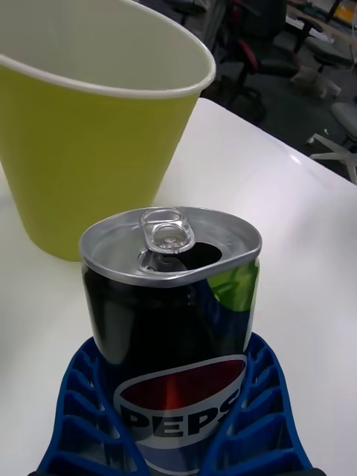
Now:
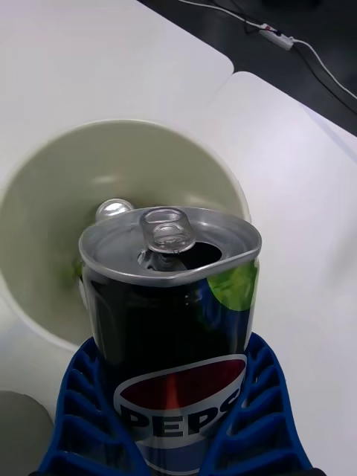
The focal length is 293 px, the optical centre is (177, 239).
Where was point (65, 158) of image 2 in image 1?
[39, 13]
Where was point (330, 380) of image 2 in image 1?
[306, 334]
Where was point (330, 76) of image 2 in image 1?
hidden
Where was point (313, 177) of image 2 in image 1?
[268, 169]
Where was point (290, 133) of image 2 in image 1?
[245, 139]
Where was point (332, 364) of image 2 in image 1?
[306, 318]
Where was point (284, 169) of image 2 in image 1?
[242, 160]
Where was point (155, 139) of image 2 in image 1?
[128, 20]
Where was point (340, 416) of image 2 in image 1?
[322, 374]
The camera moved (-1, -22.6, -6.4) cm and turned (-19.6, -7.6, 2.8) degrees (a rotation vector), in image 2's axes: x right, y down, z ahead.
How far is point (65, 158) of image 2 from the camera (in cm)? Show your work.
Match in image 1: (39, 13)
Lens distortion: small
Corrected for the turn = (39, 13) rotated by (19.6, 7.6, -2.8) degrees = (20, -176)
Parallax in y = -176 − 158 = -334 px
Pixels from centre = -176 − 239 = -415 px
Depth = (focal length × move down − pixels from centre × move ahead) ÷ parallax = (293 × (-22.6) − (-415) × (-6.4)) ÷ (-334) = (-6621.8 − 2656) ÷ (-334) = -9277.8 ÷ (-334) = 27.8 cm
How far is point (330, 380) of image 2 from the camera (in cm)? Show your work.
Match in image 1: (306, 334)
Lens distortion: small
Corrected for the turn = (306, 334) rotated by (19.6, 7.6, -2.8) degrees = (350, 226)
Parallax in y = 226 − 380 = -154 px
Pixels from centre = 226 − 239 = -13 px
Depth = (focal length × move down − pixels from centre × move ahead) ÷ parallax = (293 × (-22.6) − (-13) × (-6.4)) ÷ (-154) = (-6621.8 − 83.2) ÷ (-154) = -6705 ÷ (-154) = 43.5 cm
